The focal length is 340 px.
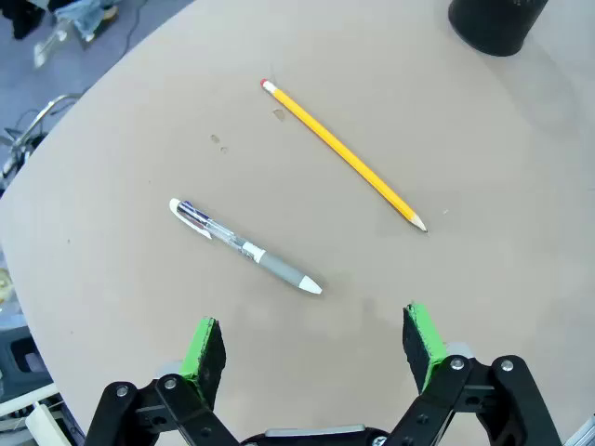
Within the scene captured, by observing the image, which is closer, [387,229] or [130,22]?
[387,229]

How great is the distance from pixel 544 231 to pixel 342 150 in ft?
0.59

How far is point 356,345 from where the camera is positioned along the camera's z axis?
239 millimetres

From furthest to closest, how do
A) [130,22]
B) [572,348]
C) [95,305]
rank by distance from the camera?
[130,22] → [95,305] → [572,348]

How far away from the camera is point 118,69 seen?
12.16 inches

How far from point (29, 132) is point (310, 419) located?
5.956 feet

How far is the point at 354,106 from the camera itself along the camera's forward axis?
259mm

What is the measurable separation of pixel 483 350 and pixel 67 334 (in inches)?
15.49

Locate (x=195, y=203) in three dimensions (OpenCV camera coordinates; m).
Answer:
(-0.085, -0.020, 0.273)

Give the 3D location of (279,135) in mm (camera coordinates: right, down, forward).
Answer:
(-14, -75, 267)

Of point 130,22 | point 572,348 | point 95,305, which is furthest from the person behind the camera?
point 130,22

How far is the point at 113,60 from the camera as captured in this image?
4.708ft

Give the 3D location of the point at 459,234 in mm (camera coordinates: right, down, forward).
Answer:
(123, 5, 234)

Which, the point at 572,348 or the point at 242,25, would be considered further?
the point at 242,25

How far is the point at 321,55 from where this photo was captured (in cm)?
26.9

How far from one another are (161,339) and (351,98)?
26.0 cm

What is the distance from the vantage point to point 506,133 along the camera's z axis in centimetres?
23.5

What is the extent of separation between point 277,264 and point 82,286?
20.7 centimetres

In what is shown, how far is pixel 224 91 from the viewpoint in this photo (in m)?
0.28

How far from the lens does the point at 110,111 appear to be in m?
0.30

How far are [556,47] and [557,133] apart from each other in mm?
105

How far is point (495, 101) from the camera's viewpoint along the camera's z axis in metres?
0.24

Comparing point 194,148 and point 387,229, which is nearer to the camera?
point 387,229
